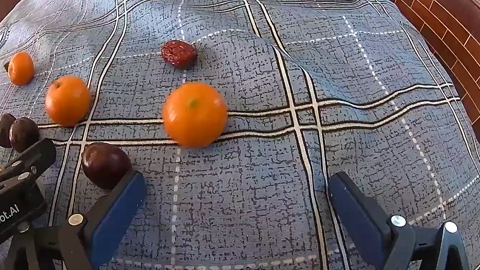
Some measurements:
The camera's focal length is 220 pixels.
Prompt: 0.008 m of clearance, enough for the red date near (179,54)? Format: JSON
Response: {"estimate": false}

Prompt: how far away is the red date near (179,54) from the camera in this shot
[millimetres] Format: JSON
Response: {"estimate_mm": 152}

